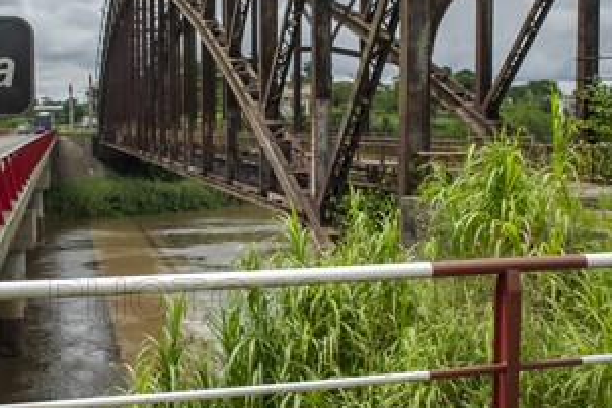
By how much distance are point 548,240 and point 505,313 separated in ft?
13.7

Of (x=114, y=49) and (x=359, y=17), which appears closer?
(x=359, y=17)

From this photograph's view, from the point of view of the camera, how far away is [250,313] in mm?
6288

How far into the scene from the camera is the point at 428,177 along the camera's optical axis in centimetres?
1077

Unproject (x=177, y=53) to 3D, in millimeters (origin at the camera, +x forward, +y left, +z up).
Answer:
(31079, 4491, 5229)

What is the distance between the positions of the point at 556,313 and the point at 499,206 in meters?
1.34

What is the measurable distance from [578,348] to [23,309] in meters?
12.3

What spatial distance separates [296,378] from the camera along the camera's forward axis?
6.28 metres

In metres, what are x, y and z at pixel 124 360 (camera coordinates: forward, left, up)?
(15.09, 3.07, -2.64)

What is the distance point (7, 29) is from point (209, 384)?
4.23 m

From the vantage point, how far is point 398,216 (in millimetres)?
10738

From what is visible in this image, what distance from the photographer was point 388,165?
49.8 ft

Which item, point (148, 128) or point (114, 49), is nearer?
point (148, 128)

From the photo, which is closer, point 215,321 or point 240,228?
point 215,321

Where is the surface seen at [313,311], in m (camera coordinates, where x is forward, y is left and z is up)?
(6.66, -0.05, -0.79)

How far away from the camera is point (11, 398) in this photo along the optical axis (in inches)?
529

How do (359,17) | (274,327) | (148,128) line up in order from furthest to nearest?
(148,128), (359,17), (274,327)

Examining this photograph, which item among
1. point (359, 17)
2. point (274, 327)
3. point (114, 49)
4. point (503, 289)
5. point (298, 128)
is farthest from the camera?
point (114, 49)

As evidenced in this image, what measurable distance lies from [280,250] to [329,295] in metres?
2.07

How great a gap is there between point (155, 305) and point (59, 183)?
30.7m

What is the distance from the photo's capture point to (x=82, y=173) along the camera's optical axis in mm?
53397

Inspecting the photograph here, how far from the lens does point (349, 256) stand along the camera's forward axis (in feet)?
26.3

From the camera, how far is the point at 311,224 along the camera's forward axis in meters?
13.4
